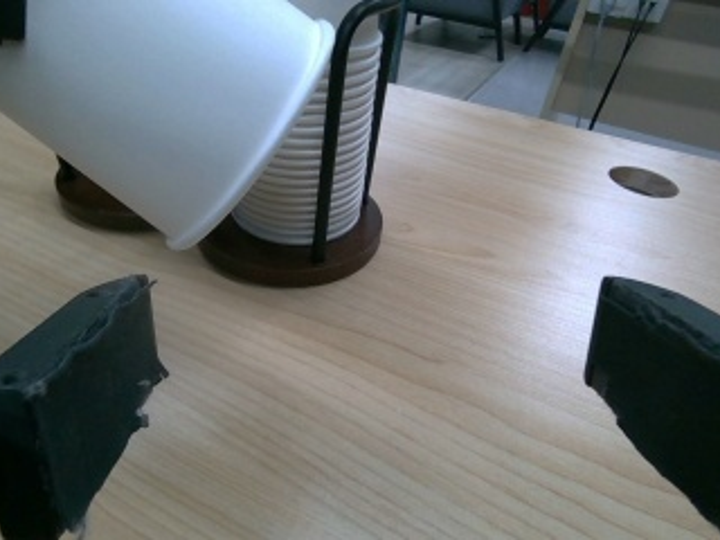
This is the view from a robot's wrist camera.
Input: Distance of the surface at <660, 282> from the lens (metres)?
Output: The camera is 0.285 m from the surface at <660, 282>.
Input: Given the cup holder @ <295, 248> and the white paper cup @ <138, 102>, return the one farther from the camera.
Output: Looks like the cup holder.
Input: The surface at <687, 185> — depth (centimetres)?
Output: Depth: 39.0 cm.
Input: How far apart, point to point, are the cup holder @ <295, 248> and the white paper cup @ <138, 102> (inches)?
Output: About 6.1 in.
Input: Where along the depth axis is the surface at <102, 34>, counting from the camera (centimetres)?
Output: Somewhere near 9.5 cm.
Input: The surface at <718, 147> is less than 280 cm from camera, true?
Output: yep
